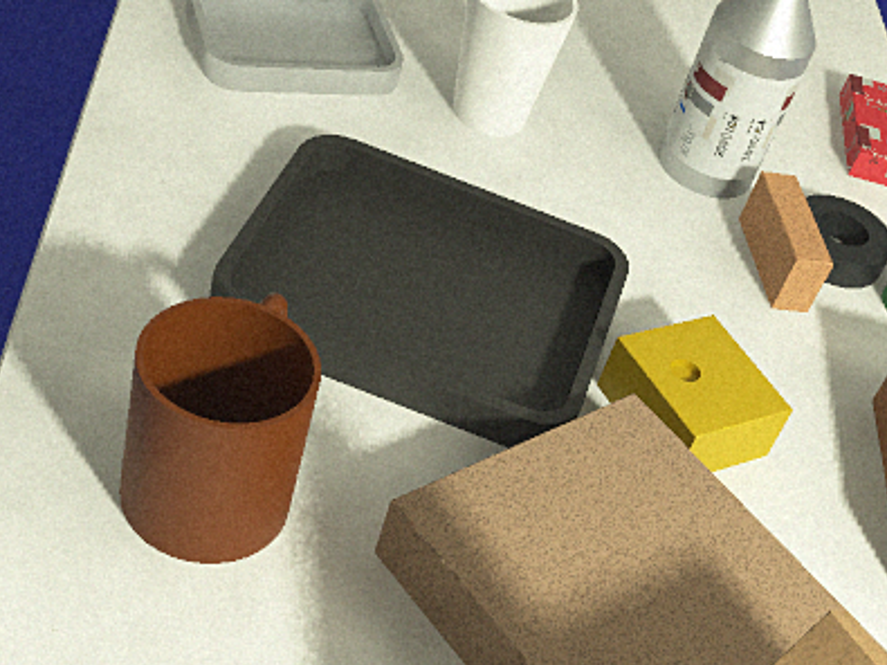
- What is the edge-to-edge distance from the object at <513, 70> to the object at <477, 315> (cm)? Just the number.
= 7.9
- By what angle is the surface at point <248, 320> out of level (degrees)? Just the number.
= 89
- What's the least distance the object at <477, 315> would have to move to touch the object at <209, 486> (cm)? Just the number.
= 2.8
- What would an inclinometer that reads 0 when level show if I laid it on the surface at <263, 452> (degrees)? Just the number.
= 90
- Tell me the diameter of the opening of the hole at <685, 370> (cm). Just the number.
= 1.6
